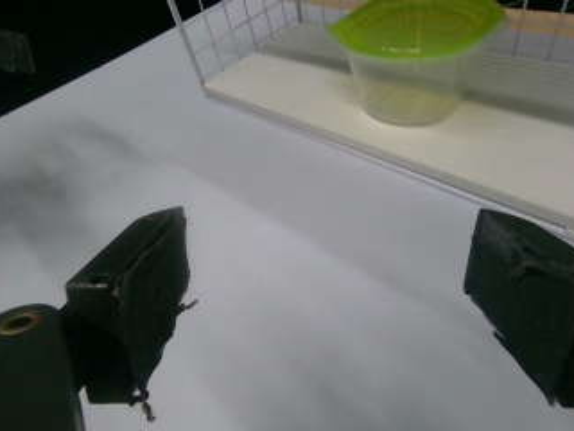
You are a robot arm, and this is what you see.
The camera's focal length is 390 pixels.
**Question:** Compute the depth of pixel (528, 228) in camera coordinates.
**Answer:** 8.2 centimeters

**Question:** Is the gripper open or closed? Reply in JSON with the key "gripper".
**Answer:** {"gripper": "open"}

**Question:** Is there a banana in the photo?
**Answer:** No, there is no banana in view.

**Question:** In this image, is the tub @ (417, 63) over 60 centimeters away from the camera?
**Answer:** no

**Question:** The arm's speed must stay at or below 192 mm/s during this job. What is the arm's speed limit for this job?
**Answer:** 192 mm/s

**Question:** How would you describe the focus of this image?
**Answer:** Slightly soft and grainy

